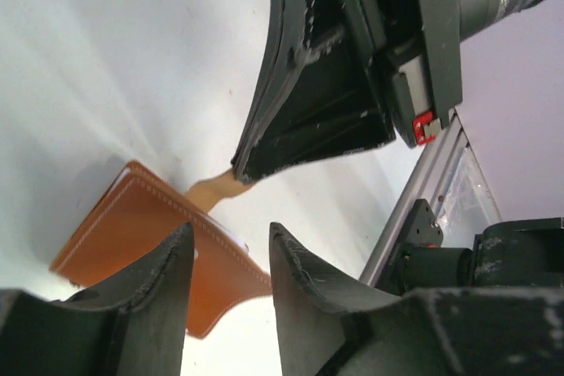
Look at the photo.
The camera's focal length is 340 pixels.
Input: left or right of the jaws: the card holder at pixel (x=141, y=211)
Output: Left
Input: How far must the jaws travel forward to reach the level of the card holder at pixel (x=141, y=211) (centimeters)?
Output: Approximately 1.3 centimetres
